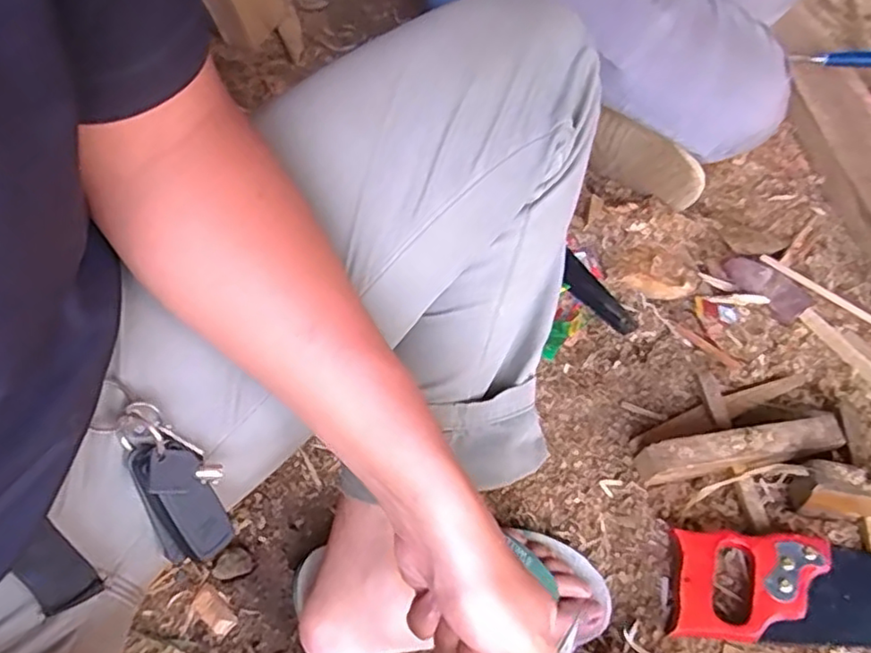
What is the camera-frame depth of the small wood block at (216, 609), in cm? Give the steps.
Edge pixels: (197, 591), (232, 629)
Actual span across the view ≈ 4.3 cm
Apparent span = √((232 − 197)² + (629 − 591)²) = 52 px
Focal length ≈ 640 px
Depth = focal length × actual span / apparent span = 640 × 4.3 / 52 = 52.9 cm
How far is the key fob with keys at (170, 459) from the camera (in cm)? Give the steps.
Edge pixels: (110, 377), (216, 556)
Actual span across the view ≈ 11.1 cm
Apparent span = √((216 − 110)² + (556 − 377)²) = 208 px
Depth = focal length × actual span / apparent span = 640 × 11.1 / 208 = 34.2 cm
